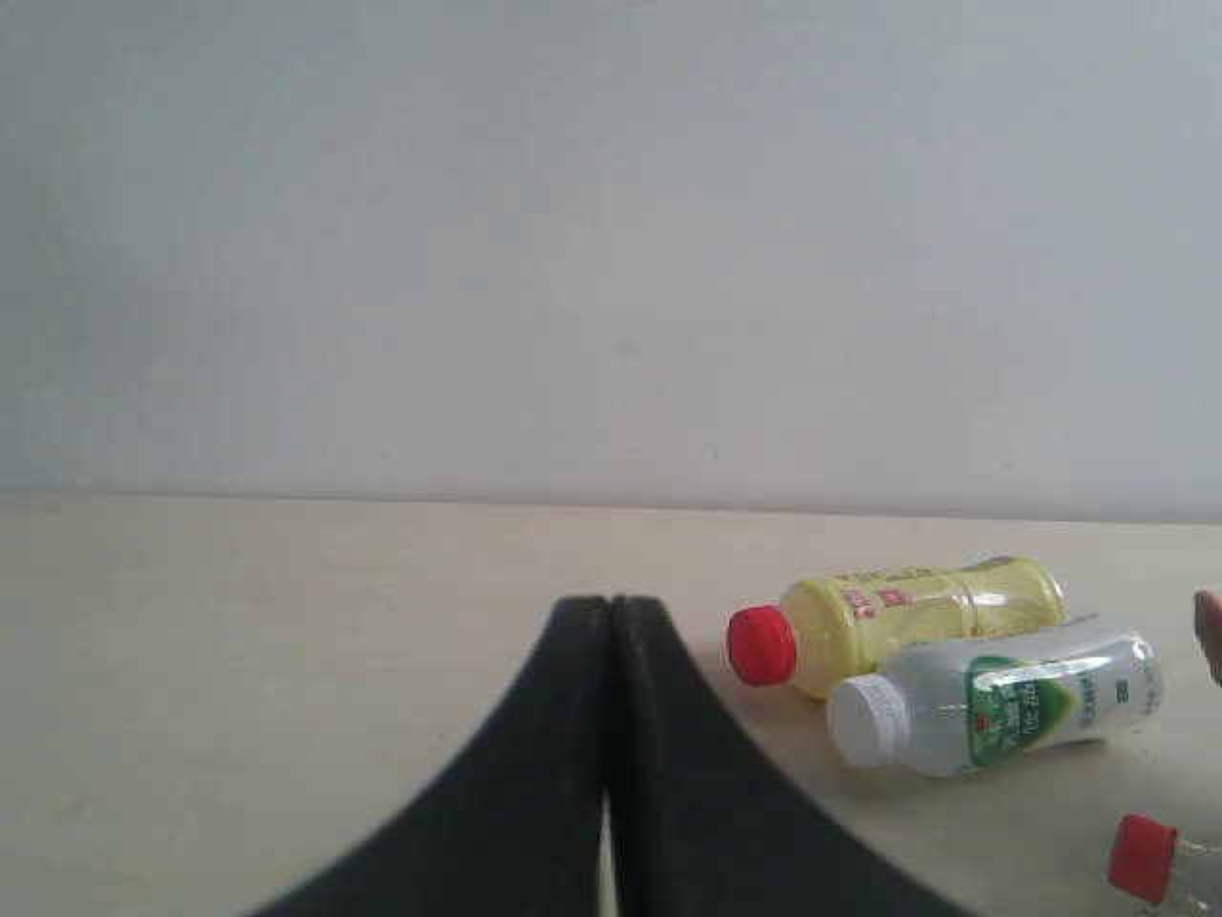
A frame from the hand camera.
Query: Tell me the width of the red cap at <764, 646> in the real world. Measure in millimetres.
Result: 38 mm.
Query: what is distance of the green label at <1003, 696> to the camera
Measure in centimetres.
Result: 44.4 cm.
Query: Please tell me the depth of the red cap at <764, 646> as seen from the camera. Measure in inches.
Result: 19.2 in.
